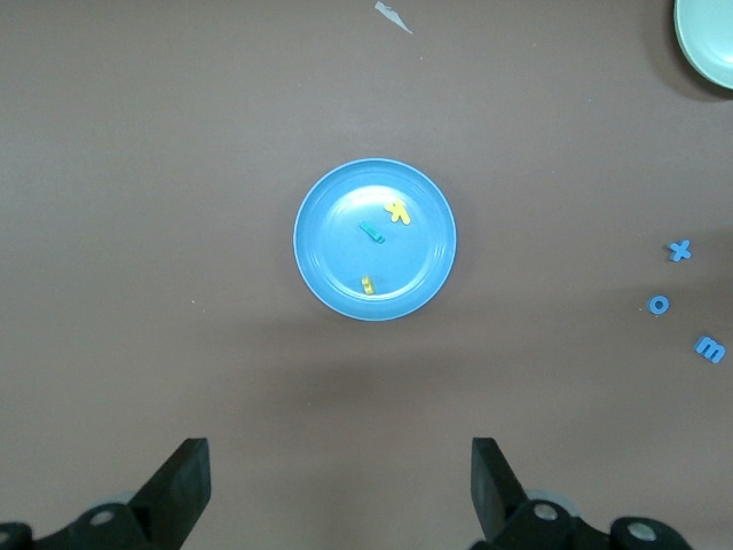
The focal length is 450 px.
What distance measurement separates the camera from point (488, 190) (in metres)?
0.556

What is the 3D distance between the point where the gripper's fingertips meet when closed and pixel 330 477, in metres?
0.492

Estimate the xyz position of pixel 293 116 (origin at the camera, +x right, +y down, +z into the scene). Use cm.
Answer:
(-9.3, -20.0, 54.0)

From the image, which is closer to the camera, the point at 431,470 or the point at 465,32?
the point at 465,32

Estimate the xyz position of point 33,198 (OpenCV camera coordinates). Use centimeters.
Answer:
(-42.0, -10.1, 54.9)

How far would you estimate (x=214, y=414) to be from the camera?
0.593 meters

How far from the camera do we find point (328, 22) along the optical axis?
0.526 m

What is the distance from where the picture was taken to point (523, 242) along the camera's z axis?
566 millimetres

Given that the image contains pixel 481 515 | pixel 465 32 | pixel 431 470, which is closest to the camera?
pixel 481 515

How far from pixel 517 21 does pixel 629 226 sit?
0.290 m

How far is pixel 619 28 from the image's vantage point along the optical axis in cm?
53.2

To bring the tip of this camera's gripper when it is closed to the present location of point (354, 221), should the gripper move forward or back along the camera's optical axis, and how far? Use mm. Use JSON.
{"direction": "forward", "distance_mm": 389}

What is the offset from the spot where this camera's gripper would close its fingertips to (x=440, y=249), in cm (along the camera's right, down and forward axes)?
(9.7, -10.0, 38.6)

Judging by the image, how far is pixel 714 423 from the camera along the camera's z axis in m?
0.605

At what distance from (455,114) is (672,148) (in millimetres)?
279

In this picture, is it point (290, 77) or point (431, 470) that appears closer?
point (290, 77)

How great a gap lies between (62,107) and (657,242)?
30.07 inches

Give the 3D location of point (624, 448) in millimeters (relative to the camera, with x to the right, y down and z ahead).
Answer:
(352, 233, 608)

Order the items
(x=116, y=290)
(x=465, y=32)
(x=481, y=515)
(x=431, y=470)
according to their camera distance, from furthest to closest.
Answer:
(x=431, y=470) > (x=116, y=290) > (x=465, y=32) > (x=481, y=515)

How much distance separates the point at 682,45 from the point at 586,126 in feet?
0.433

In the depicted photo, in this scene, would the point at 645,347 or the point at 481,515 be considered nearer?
the point at 481,515

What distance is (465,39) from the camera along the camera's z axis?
531 millimetres

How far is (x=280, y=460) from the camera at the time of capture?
603 mm

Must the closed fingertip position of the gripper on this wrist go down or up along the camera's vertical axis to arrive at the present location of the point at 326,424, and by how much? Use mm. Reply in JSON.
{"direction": "down", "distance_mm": 132}

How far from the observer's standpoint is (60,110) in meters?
0.535

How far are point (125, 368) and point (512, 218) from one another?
1.772 feet

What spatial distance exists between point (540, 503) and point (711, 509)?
729 millimetres
